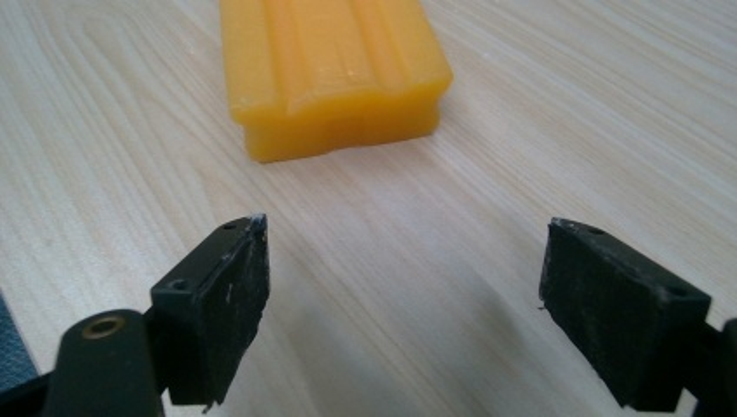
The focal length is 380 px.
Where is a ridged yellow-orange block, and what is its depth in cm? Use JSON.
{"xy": [339, 75], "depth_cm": 11.9}
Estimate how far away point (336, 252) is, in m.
0.13
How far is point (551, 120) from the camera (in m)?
0.15
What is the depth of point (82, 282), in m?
0.12
